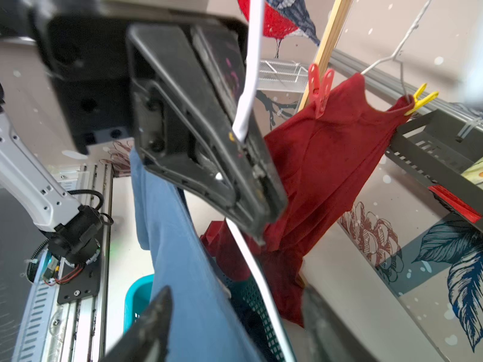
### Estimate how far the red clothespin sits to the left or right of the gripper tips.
8.9 cm to the right

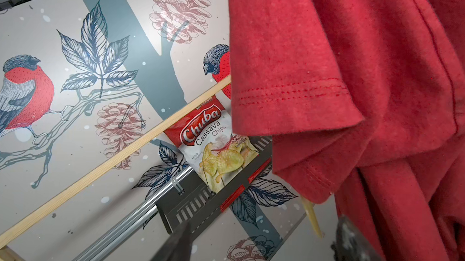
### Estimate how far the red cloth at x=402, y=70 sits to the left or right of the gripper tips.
7.4 cm to the right

